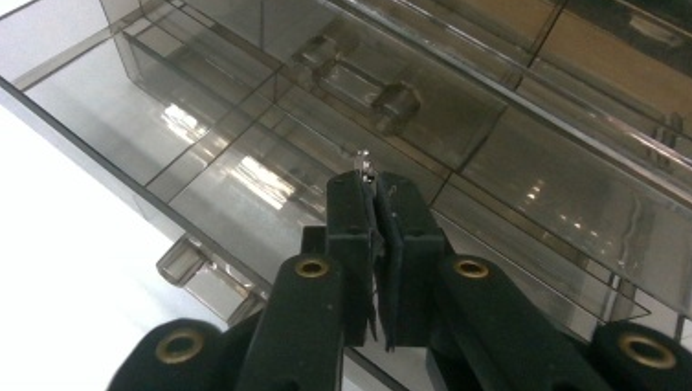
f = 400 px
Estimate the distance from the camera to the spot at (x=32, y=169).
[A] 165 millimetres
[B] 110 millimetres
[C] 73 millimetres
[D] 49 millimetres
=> [A]
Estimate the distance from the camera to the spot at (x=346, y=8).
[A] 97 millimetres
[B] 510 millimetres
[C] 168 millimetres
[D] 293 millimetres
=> [A]
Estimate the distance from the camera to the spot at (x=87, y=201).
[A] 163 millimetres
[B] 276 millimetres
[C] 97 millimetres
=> [A]
